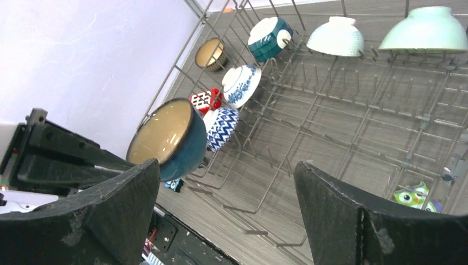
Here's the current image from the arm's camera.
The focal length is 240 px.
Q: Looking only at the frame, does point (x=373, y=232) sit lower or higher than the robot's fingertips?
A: lower
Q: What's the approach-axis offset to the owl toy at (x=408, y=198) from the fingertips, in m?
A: 0.085 metres
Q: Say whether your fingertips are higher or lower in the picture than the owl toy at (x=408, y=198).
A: higher
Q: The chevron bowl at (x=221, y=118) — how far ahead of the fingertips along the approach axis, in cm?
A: 28.5 centimetres
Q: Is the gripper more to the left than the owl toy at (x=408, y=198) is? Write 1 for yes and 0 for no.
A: 1
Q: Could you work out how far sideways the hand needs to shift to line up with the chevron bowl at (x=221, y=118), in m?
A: left: 0.017 metres
